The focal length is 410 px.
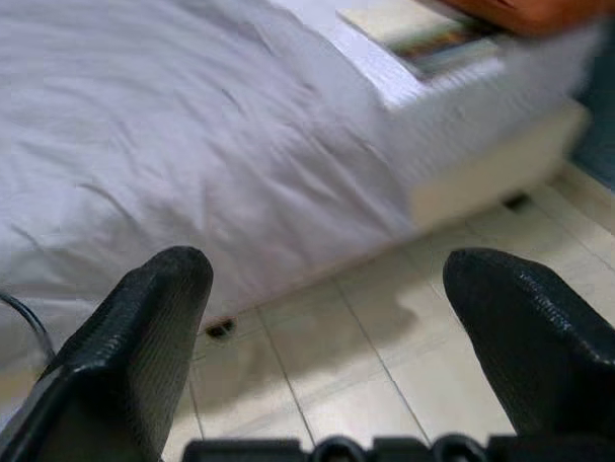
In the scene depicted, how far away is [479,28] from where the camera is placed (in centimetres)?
70.7

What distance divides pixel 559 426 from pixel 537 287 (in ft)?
0.074

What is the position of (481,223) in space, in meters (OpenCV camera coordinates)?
(0.425, -0.018, 0.997)

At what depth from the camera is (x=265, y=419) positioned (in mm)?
786

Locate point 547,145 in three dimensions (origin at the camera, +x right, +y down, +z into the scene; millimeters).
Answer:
(505, -180, 858)

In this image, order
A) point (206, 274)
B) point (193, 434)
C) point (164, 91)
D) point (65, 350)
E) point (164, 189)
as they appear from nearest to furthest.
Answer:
point (65, 350), point (206, 274), point (164, 189), point (164, 91), point (193, 434)

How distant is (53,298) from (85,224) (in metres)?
0.114

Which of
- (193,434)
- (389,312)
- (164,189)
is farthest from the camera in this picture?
(389,312)

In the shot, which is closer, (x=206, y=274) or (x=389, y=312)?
(x=206, y=274)

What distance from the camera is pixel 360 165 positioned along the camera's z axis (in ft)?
1.976

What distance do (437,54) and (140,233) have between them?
54.6 centimetres

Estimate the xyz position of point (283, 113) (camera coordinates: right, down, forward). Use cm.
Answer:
(-3.6, -16.8, 58.5)

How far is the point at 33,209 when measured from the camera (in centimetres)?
53.0

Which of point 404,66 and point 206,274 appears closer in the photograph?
point 206,274

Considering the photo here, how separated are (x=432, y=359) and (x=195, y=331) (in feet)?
2.680

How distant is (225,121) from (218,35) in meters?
0.278

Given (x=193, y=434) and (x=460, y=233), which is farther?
(x=460, y=233)

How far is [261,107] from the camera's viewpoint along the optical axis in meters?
0.592

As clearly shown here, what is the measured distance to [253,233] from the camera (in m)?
0.586

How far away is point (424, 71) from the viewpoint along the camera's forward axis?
65.2 cm

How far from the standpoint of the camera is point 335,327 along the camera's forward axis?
0.880 meters

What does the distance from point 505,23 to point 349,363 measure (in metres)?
0.670

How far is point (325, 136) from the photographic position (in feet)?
1.902
